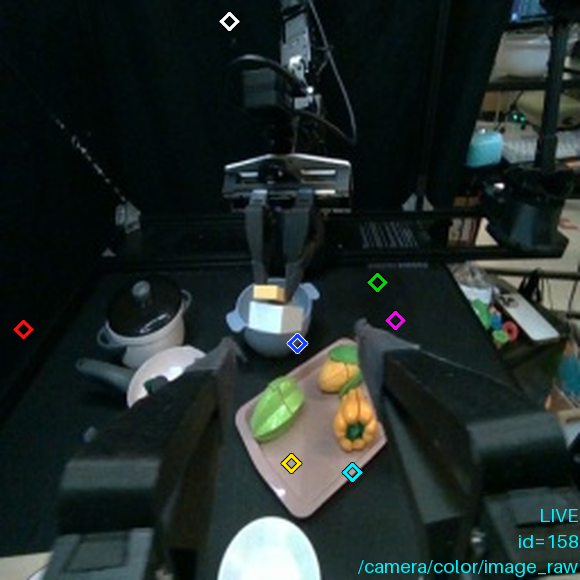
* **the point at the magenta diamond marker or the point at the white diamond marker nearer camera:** the point at the magenta diamond marker
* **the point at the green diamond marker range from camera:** 0.697 m
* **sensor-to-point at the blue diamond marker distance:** 0.542 m
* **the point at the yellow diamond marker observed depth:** 0.425 m
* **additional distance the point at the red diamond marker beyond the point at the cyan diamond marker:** 0.163 m
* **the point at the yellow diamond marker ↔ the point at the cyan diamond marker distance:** 0.073 m
